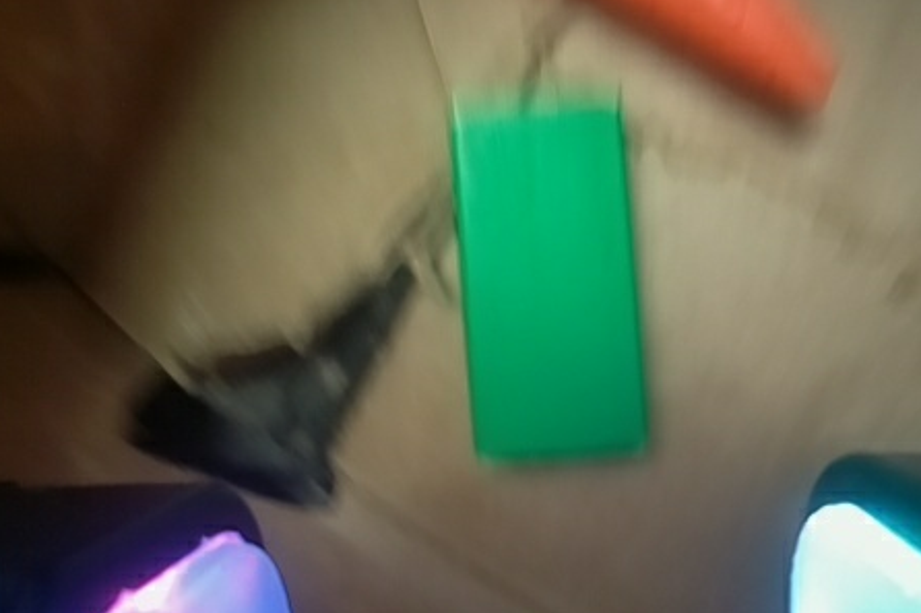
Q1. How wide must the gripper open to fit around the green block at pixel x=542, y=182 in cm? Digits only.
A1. 2.9

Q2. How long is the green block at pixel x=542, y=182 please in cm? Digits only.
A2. 6.2

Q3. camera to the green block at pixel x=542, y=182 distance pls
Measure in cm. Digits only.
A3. 11.8

